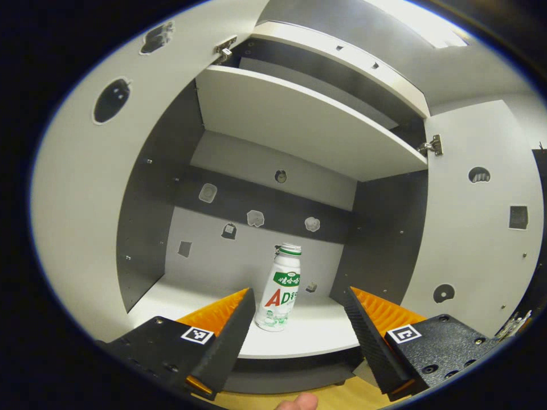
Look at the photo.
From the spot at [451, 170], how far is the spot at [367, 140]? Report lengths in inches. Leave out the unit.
7.3
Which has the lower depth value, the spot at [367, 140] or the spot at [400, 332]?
spot at [400, 332]
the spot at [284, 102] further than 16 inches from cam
no
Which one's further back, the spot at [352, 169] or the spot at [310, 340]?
spot at [352, 169]
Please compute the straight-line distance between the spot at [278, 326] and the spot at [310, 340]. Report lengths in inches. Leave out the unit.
2.6
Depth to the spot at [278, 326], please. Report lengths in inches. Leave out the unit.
10.4
